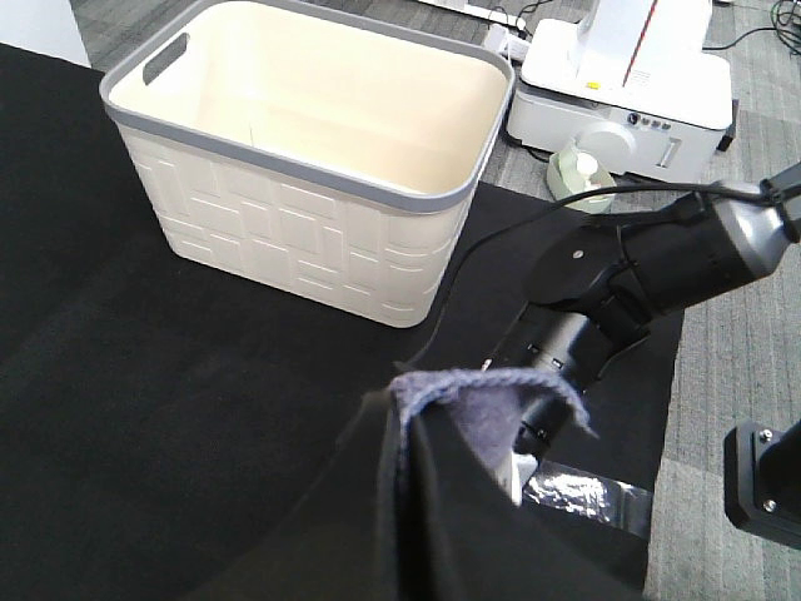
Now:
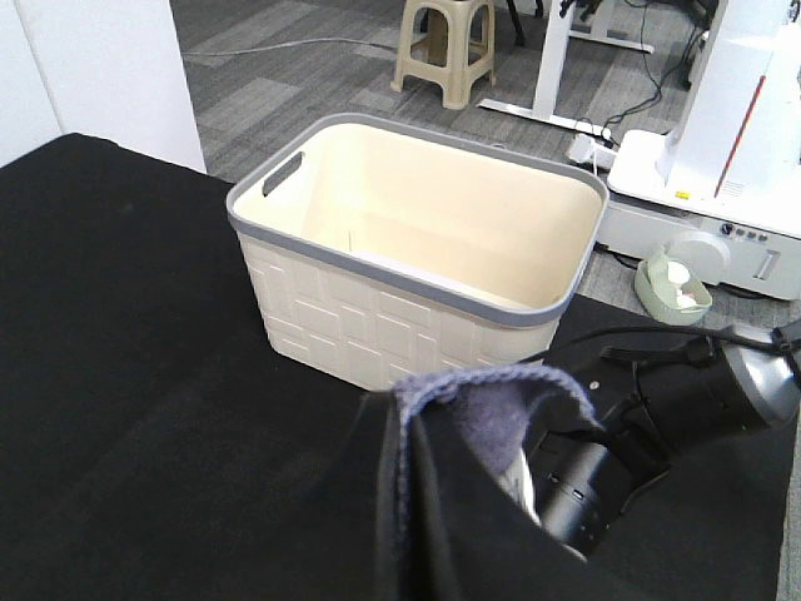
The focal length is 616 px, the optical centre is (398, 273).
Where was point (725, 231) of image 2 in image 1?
[631, 120]
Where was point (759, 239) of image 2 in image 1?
[662, 128]
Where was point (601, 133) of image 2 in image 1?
[515, 23]
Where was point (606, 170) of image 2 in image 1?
[519, 62]
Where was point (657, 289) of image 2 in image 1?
[567, 181]
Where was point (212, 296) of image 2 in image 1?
[102, 199]
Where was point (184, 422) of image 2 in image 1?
[82, 332]
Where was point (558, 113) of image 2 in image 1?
[473, 2]
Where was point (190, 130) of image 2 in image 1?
[66, 19]
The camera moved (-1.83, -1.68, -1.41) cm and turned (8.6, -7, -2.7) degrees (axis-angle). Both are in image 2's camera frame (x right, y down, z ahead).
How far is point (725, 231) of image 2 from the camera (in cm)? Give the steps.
In image 1: (631, 120)
Lens distortion: small
Without the rotation = (631, 120) rotated by (-8.6, 7, 2.7) degrees = (720, 223)
Disparity in y = 223 - 231 = -8 px, too small to triangulate
Depth: about 168.4 cm
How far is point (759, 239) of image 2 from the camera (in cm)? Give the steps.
In image 1: (662, 128)
Lens distortion: small
Without the rotation = (662, 128) rotated by (-8.6, 7, 2.7) degrees = (754, 232)
Disparity in y = 232 - 239 = -7 px, too small to triangulate
Depth: about 165.6 cm
